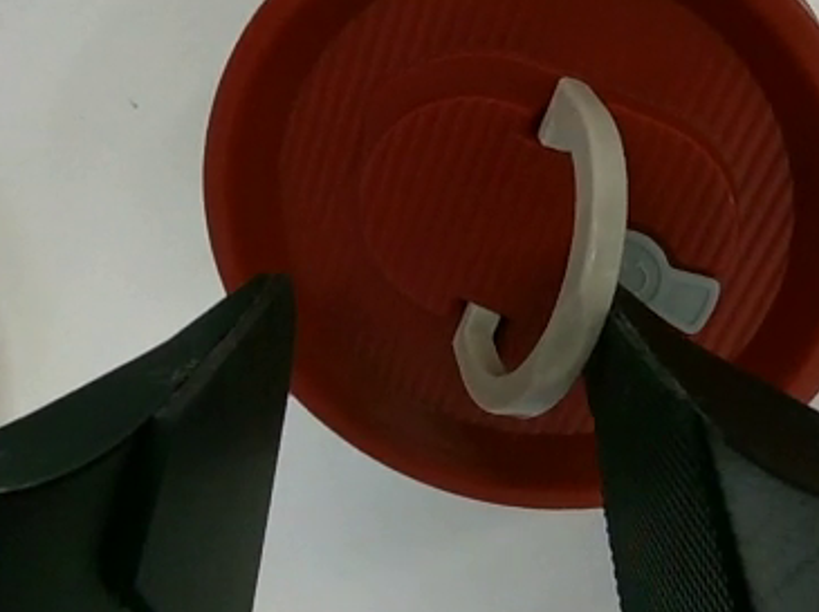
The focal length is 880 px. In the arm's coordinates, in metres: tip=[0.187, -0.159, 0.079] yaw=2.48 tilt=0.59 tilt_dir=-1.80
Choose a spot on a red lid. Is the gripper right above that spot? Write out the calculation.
Red lid: at (378, 162)
Going straight down, the gripper lands at: (437, 289)
Offset right in the picture: about -0.009 m
Offset up in the picture: about 0.022 m
Picture right, in the arm's axes = (cos(yaw), sin(yaw)) = (cos(2.48), sin(2.48)) = (-0.789, 0.614)
Picture up, in the arm's axes = (-sin(yaw), cos(yaw)) = (-0.614, -0.789)
Move = offset right * picture right + offset up * picture up = -0.009 * (-0.789, 0.614) + 0.022 * (-0.614, -0.789) = (-0.006, -0.023) m
New position = tip + move = (0.187, -0.159) + (-0.006, -0.023) = (0.181, -0.182) m
Length of the move = sqrt((-0.006)^2 + (-0.023)^2) = 0.024 m
Lined up (within 0.02 m)? 0.024 >= 0.02, so no
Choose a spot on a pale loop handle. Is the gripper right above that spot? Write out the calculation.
Pale loop handle: at (577, 126)
Going straight down, the gripper lands at: (437, 289)
Offset right in the picture: about 0.023 m
Offset up in the picture: about 0.032 m
Picture right, in the arm's axes = (cos(yaw), sin(yaw)) = (cos(2.48), sin(2.48)) = (-0.789, 0.614)
Picture up, in the arm's axes = (-sin(yaw), cos(yaw)) = (-0.614, -0.789)
Move = offset right * picture right + offset up * picture up = 0.023 * (-0.789, 0.614) + 0.032 * (-0.614, -0.789) = (-0.038, -0.011) m
New position = tip + move = (0.187, -0.159) + (-0.038, -0.011) = (0.149, -0.170) m
Length of the move = sqrt((-0.038)^2 + (-0.011)^2) = 0.040 m
Lined up (within 0.02 m)? 0.040 >= 0.02, so no
